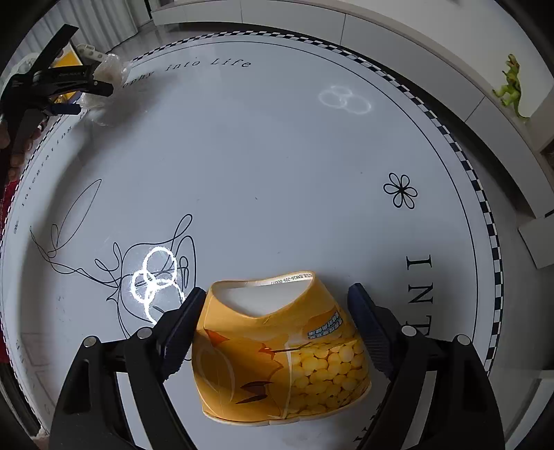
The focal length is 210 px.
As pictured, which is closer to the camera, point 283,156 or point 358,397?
point 358,397

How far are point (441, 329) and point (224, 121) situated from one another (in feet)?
0.774

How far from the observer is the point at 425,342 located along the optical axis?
0.199 feet

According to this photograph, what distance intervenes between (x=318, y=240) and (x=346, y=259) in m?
0.020

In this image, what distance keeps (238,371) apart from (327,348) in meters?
0.043

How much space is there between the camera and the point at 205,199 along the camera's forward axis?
0.135 meters

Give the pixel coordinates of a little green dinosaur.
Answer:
[510, 86]

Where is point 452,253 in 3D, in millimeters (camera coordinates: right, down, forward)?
(134, 15, 122)

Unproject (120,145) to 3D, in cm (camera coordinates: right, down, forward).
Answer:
(-15.8, -8.9, 15.5)

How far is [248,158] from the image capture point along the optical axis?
14.4 cm

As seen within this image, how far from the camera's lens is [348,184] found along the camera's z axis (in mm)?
138

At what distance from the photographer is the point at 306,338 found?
87mm

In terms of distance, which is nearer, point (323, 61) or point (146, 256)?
point (146, 256)

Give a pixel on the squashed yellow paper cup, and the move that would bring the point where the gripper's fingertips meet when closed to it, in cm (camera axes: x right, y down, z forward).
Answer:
[280,353], offset (0.0, 1.8, -4.4)

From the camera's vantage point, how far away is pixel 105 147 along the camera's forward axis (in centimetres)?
15.6

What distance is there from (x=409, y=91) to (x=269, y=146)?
0.202 metres

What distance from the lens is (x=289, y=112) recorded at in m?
0.159

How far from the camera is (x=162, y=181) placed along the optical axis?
0.140 metres
